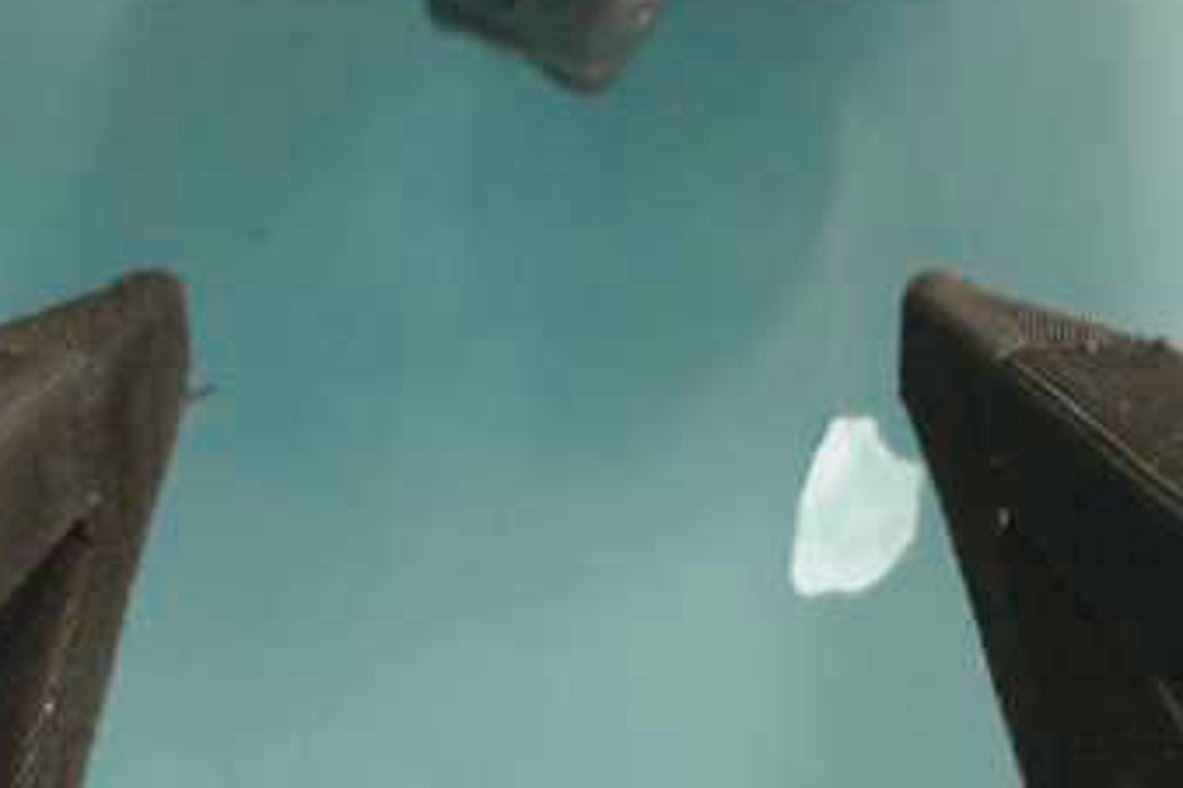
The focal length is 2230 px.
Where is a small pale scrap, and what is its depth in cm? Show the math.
Pixel: (855, 506)
Opposite edges: (849, 594), (870, 417)
Span in pixels = √((870 - 849)² + (594 - 417)²) = 178 px
Physical span ≈ 1.9 cm
Depth = focal length · physical span / span in pixels = 2230 · 1.9 / 178 = 23.8 cm
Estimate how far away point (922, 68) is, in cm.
24.3
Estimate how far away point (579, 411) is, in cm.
23.3
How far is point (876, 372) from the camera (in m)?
0.235
